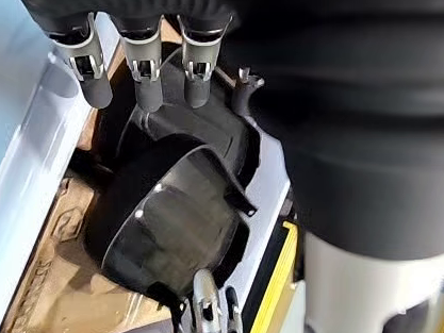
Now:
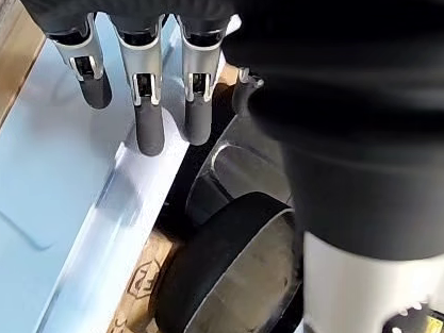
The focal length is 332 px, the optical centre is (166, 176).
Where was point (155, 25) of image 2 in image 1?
on the gripper
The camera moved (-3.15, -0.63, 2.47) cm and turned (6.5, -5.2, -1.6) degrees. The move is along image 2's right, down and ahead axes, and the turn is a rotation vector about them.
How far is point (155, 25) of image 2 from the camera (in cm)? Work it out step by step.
Match in image 1: it moves with the camera, so can't triangulate
Depth ≈ 11.8 cm
